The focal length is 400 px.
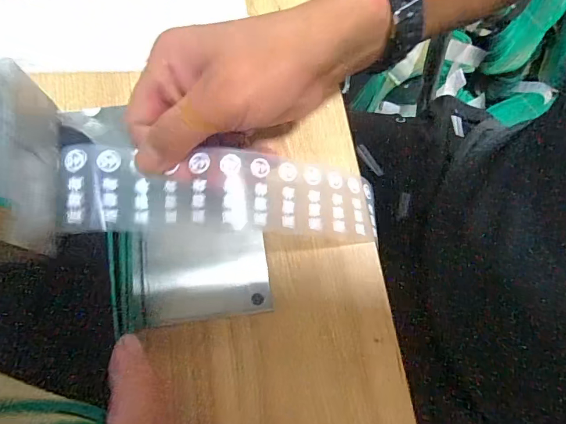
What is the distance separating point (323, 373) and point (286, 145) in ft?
0.462

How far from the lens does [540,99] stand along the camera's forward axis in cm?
103.5

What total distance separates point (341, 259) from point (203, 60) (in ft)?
0.446

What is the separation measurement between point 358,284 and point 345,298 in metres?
0.012

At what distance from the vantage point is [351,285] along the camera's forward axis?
0.794ft

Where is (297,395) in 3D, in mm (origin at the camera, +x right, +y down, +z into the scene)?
(8, 99, 218)

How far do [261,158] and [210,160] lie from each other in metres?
0.028

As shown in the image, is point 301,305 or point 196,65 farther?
point 301,305

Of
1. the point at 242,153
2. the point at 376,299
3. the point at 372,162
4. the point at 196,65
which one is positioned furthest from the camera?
the point at 372,162

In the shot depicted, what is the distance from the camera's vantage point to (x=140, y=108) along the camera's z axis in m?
0.210

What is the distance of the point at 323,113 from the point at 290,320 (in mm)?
139

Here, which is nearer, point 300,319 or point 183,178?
point 183,178

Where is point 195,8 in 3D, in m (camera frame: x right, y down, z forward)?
(-0.064, -0.149, 0.295)

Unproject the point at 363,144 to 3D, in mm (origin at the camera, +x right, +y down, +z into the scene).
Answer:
(97, -81, 485)

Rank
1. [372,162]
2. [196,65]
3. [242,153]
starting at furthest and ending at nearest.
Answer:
[372,162] → [242,153] → [196,65]

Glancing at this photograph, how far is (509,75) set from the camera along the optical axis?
41.32 inches

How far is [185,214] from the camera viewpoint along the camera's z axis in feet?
0.686

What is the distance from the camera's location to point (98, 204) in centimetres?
19.9

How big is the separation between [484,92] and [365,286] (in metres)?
1.024

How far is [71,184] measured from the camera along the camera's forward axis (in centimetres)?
19.9

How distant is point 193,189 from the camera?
21.0 centimetres

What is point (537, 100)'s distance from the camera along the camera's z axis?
3.401 ft
